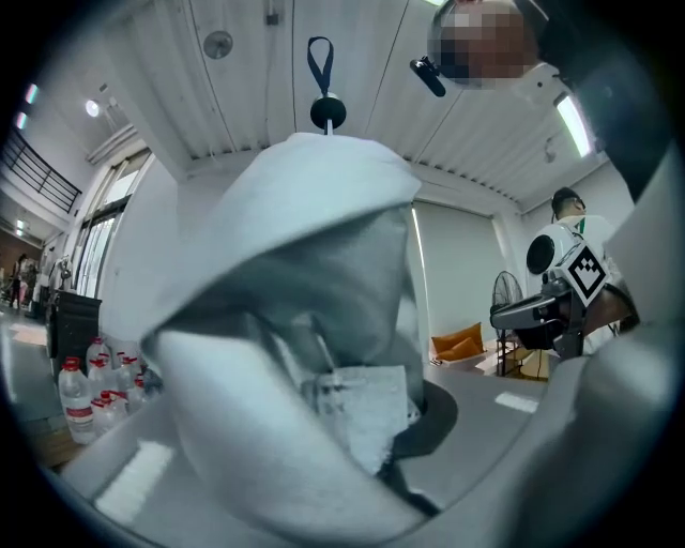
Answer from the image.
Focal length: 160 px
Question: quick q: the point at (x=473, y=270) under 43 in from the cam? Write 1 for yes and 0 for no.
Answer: 0

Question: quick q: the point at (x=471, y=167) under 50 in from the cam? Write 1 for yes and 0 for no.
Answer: 0

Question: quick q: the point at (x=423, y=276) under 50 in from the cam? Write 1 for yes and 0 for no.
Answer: 0

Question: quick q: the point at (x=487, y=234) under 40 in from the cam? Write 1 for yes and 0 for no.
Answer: 0

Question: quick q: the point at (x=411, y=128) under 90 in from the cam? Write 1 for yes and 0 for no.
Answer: 1

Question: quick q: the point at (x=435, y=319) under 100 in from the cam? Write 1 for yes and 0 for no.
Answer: 1

